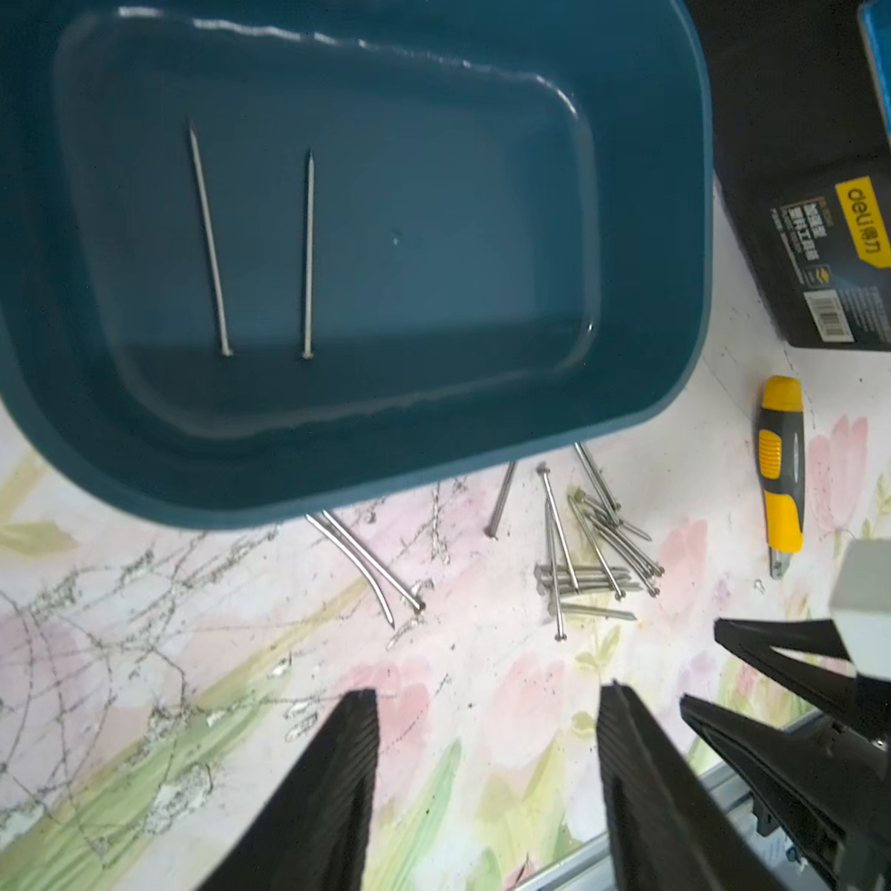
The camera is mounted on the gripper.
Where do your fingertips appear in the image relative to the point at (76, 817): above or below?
above

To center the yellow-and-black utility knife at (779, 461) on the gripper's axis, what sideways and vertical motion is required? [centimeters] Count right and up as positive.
[20.9, -9.0]

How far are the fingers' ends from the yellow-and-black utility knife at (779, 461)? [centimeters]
33.7

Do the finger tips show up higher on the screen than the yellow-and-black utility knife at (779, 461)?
no

